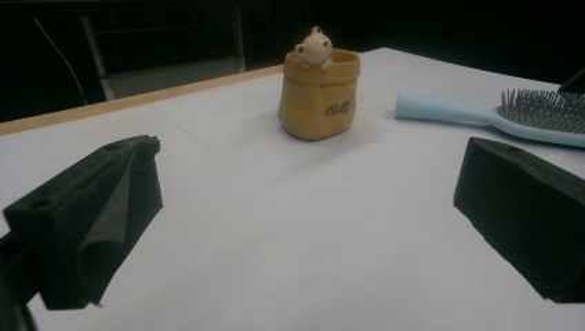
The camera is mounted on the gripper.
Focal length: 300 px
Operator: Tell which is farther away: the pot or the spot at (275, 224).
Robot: pot
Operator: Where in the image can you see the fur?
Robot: can't see any fur
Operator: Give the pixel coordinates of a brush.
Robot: (483, 113)
